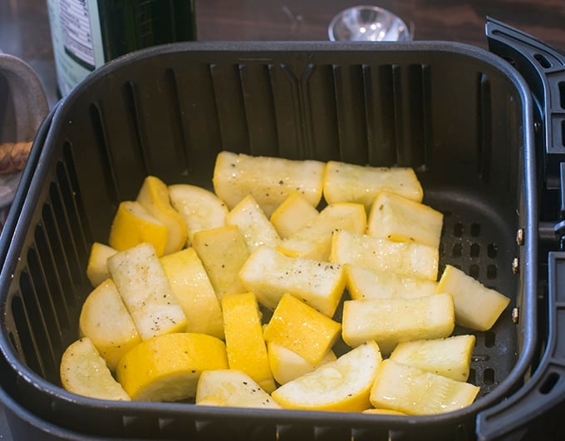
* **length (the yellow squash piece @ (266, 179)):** 5 cm
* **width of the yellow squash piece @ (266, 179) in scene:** 3 cm
